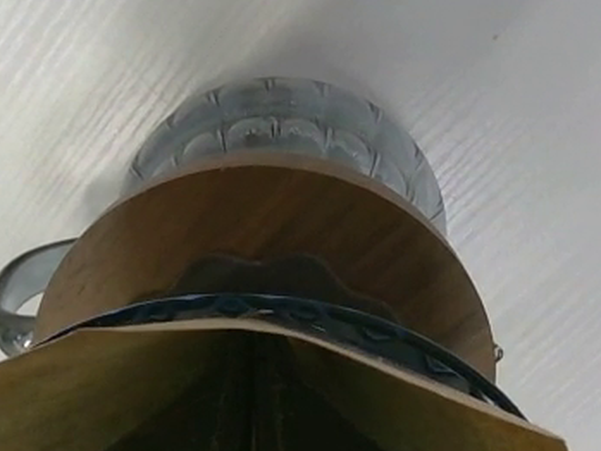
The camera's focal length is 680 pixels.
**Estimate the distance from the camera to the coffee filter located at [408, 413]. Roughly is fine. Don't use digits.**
eighty-three millimetres

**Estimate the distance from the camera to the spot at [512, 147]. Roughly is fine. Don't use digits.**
two hundred thirty-five millimetres

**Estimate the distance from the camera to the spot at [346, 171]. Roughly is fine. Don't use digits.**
one hundred thirty-five millimetres

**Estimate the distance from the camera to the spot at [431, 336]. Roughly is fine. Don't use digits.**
one hundred thirty-three millimetres

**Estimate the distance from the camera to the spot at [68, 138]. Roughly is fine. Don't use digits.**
two hundred thirty-three millimetres

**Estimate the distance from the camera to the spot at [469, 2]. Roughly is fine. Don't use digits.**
two hundred nineteen millimetres

